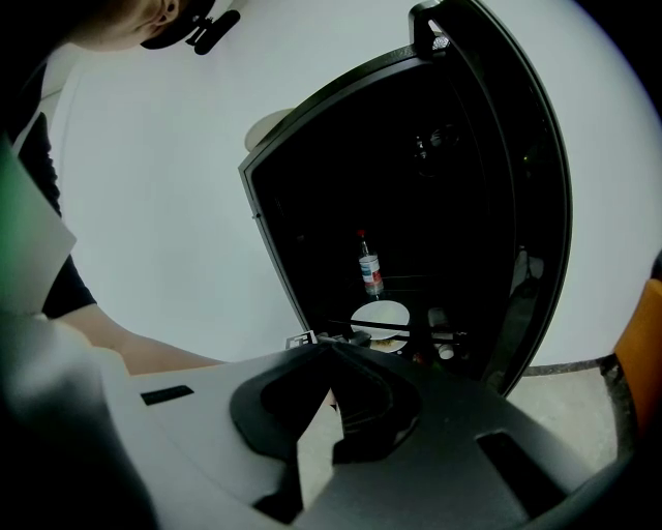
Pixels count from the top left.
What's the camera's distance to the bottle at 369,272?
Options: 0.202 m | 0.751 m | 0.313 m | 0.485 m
0.485 m
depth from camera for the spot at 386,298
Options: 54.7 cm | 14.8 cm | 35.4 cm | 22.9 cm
54.7 cm
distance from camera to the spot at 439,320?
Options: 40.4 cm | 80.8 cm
40.4 cm
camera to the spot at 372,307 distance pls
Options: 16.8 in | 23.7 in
16.8 in
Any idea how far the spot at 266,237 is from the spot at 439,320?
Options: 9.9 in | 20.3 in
20.3 in
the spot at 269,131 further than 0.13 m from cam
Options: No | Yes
Yes
